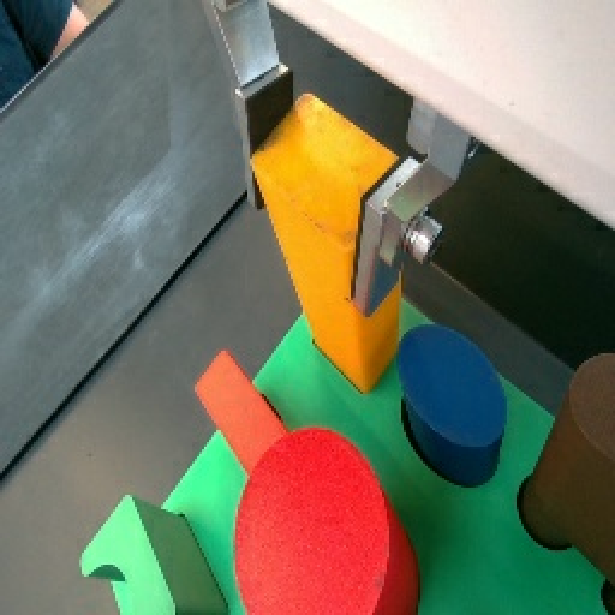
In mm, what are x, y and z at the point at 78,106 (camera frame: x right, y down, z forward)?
(-238, -161, 396)

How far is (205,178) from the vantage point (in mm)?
417

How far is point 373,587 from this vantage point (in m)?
0.112

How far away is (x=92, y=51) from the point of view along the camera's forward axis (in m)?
0.400

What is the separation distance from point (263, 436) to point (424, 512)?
0.295ft

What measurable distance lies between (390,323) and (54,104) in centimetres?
40.2

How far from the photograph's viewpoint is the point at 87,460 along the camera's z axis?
0.354 metres

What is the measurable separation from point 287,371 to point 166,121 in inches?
10.99

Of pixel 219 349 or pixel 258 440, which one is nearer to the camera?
pixel 258 440

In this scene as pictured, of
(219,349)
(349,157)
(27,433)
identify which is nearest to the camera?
(349,157)

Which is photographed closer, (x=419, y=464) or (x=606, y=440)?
(x=606, y=440)

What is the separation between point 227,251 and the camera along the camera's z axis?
0.403 metres

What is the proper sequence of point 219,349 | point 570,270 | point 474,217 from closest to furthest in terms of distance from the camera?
1. point 570,270
2. point 474,217
3. point 219,349

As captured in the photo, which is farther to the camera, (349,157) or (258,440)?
(258,440)

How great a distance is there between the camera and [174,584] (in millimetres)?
176

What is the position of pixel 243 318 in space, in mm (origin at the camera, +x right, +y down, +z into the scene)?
(-54, 8, 358)

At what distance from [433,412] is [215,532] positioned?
141mm

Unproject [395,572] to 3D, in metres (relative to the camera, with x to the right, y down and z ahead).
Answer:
(0.032, 0.067, 0.124)

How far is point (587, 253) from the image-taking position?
21.1 cm

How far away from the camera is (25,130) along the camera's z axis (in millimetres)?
387

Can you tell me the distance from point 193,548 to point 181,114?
1.116 feet

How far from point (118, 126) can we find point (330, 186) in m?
0.363

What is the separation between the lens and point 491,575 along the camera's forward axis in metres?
0.176
